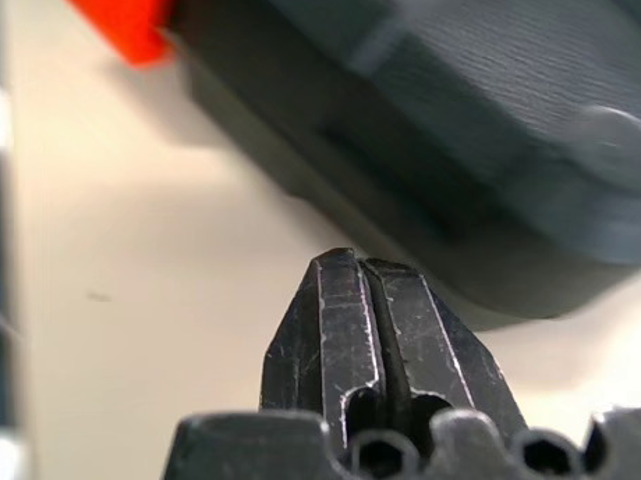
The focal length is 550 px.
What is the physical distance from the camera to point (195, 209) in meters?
0.138

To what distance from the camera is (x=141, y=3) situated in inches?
4.54

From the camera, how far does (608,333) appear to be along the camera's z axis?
140mm

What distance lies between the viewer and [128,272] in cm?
12.8

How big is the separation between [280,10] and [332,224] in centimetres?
5.8

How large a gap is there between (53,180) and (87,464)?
0.067 m

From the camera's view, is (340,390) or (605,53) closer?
(340,390)

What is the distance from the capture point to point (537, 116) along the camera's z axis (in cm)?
9.6

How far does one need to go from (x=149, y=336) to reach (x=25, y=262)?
0.109 feet

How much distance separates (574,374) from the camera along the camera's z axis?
0.134 meters

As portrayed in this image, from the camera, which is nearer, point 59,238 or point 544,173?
point 544,173

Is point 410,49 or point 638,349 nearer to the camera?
point 410,49

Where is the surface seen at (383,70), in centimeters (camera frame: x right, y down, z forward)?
(1.1, -3.0, 9.8)

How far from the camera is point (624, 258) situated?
0.103m

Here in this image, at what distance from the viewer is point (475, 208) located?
0.101 m

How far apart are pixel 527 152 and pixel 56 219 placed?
0.342 ft

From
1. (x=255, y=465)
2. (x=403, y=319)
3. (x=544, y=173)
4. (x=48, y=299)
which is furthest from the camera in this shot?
(x=48, y=299)

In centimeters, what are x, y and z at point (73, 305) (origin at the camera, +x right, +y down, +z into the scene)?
(-5.5, 1.5, 12.3)

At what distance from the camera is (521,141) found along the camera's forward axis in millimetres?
95

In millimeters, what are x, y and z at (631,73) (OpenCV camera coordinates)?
(59, -32, 105)

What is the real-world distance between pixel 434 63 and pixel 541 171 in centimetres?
2.6

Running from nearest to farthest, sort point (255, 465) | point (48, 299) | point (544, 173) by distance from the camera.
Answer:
1. point (255, 465)
2. point (544, 173)
3. point (48, 299)

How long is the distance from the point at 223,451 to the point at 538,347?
0.107 metres
